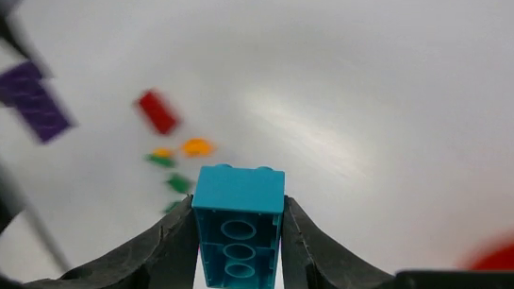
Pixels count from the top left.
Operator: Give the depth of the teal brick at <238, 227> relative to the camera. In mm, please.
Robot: 139 millimeters.
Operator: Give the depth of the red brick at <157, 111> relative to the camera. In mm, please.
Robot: 524 millimeters.
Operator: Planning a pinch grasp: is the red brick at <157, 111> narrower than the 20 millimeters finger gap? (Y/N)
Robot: N.
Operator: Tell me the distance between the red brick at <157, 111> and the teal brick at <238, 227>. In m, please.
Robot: 0.416 meters.
